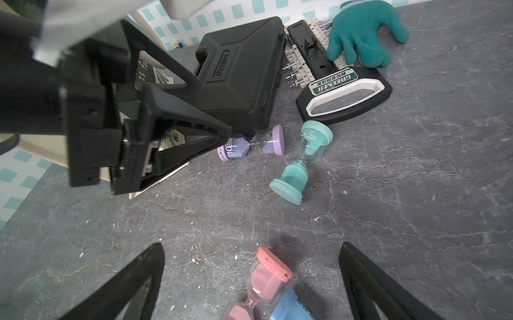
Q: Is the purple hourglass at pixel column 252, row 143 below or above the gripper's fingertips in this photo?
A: The purple hourglass at pixel column 252, row 143 appears above the gripper's fingertips in the photo.
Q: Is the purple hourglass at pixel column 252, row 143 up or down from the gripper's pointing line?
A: The gripper should go down.
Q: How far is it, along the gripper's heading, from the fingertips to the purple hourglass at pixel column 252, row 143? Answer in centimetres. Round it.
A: Estimated 22 cm.
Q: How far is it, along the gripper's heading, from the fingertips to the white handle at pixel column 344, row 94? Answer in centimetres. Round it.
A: Estimated 23 cm.
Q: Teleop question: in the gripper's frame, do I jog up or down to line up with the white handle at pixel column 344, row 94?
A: It's up.
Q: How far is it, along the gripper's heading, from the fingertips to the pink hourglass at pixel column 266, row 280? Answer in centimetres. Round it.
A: Estimated 5 cm.
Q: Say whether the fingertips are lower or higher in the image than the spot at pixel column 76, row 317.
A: The fingertips are higher in the image.
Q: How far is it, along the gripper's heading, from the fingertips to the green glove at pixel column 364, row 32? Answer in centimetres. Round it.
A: Estimated 31 cm.
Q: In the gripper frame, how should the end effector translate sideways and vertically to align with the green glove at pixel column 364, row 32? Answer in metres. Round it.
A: You'd move 0.19 m right and 0.13 m up.
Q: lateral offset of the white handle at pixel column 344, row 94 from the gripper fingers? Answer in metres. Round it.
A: It's 0.14 m right.
